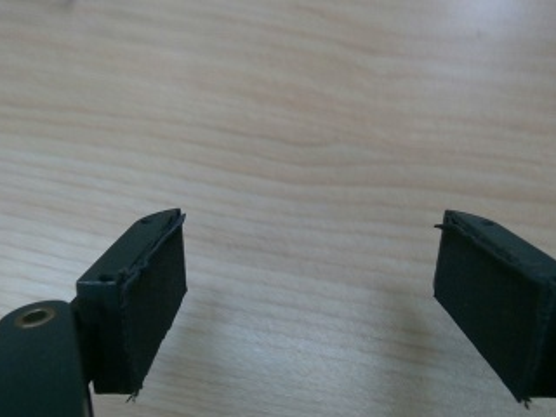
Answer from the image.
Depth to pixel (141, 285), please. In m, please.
0.070 m.
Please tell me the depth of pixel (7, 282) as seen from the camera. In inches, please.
4.6 in.
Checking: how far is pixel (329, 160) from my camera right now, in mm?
147 mm.
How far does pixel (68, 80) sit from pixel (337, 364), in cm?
16.3 cm.
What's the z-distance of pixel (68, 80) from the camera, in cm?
16.9 cm.
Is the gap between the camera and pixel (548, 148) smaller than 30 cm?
Yes.
